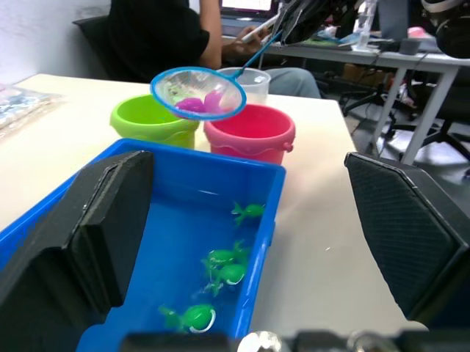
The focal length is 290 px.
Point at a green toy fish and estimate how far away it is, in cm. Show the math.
Location: (198, 319)
Endpoints: (166, 320), (215, 318)
Apparent size = √((215 − 166)² + (320 − 318)²) = 49 px
True size ≈ 3.8 cm
Distance = focal length × true size ÷ apparent size = 290 × 3.8 ÷ 49 = 22.5 cm
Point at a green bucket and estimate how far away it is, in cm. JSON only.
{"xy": [139, 117], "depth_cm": 38.5}
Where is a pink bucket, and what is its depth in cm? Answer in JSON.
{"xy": [257, 127], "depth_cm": 38.7}
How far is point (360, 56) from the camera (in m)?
1.108
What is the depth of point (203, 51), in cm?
100.3
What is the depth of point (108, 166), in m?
0.073
